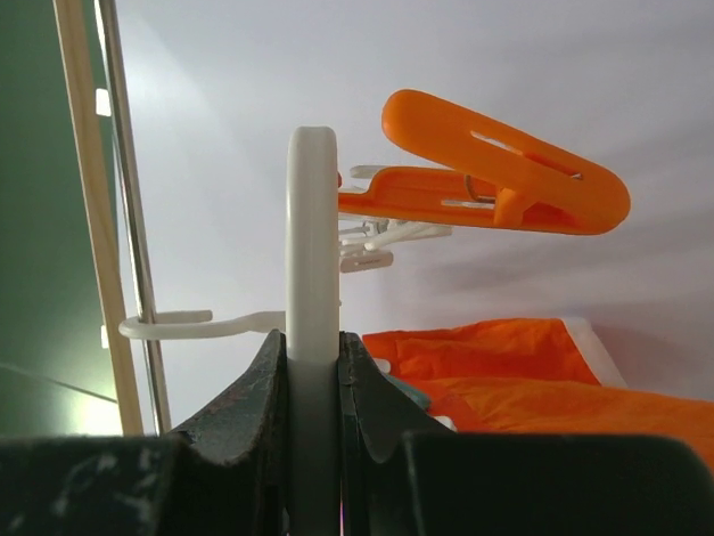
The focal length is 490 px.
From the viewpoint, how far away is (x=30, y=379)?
115.5 cm

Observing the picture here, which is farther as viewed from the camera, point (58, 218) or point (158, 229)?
point (58, 218)

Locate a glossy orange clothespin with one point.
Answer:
(491, 179)

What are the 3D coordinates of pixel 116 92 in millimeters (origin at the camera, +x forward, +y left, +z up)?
(296, 149, 108)

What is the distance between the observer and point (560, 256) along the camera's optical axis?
43.6 cm

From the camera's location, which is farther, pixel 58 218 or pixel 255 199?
pixel 58 218

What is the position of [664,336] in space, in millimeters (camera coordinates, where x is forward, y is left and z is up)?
(406, -248, -56)

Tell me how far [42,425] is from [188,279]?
2.697 ft

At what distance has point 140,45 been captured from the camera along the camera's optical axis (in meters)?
0.655

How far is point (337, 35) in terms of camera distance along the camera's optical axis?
1.690 feet

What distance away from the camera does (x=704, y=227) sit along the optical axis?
38.4 centimetres

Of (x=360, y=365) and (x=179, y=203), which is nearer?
(x=360, y=365)

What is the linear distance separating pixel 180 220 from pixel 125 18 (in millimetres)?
293

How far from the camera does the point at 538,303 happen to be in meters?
0.450

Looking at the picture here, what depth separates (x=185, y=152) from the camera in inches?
24.96

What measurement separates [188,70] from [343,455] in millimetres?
631

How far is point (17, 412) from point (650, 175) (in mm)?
1422

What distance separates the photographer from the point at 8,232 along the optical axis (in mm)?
1129
